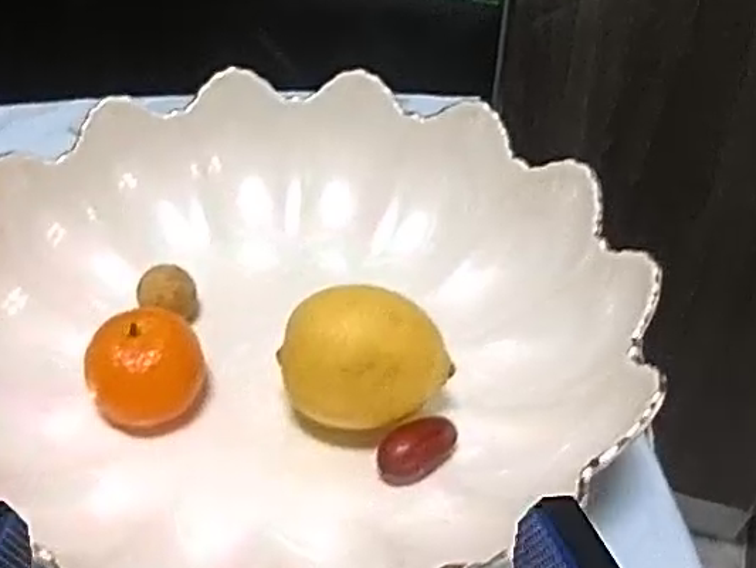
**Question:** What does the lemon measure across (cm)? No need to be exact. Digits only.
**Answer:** 6

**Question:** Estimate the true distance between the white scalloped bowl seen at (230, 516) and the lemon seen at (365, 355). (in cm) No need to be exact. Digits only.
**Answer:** 8

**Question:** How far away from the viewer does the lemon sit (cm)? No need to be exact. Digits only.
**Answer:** 30

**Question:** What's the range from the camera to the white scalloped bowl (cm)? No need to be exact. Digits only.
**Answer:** 31

